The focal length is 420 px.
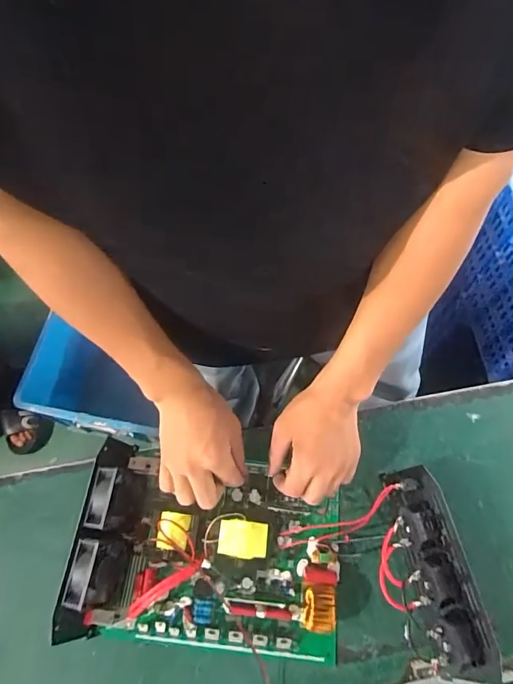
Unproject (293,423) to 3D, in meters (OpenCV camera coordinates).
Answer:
(0.039, 0.085, 0.439)

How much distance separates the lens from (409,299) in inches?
13.78

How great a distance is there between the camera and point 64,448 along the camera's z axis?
4.173 ft

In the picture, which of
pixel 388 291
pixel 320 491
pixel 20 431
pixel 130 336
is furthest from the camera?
pixel 20 431

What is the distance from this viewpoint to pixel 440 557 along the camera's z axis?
0.398 metres

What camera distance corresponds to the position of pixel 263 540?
1.384 ft

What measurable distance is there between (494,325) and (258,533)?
2.530 feet

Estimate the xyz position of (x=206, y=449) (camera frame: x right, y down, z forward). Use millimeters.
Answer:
(-48, 103, 400)

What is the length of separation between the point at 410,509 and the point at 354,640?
0.463ft

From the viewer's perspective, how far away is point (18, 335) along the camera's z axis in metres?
1.463

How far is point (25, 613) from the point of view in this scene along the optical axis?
44.4cm

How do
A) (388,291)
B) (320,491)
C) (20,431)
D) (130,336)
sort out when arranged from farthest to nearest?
(20,431) > (320,491) > (130,336) > (388,291)

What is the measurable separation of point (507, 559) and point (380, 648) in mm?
161

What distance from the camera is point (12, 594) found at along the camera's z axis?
453mm

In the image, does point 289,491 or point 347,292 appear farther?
point 289,491

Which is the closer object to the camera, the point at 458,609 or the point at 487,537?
the point at 458,609

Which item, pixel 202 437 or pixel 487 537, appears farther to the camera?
pixel 487 537

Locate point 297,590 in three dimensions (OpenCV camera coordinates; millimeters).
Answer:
(42, 256, 430)

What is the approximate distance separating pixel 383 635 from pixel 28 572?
0.385m

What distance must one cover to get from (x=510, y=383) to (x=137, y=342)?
17.69 inches

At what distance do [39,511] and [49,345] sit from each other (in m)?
0.714

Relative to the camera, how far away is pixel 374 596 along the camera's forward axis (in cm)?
42.3

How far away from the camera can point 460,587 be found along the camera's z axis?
15.37 inches
